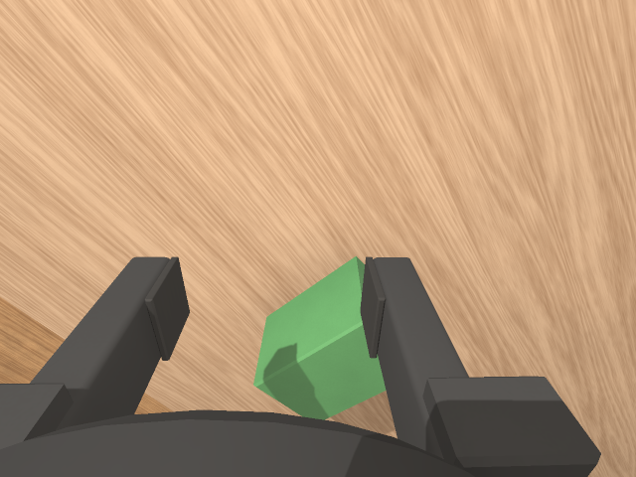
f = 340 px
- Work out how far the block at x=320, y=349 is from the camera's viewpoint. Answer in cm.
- 17.1 cm.
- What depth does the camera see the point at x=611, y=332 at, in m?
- 0.238 m.
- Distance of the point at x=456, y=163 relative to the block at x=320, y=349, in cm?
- 11.8 cm.
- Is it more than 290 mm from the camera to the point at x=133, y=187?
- No.
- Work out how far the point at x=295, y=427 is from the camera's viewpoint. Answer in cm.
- 3.0 cm.
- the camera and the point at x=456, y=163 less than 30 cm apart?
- Yes.
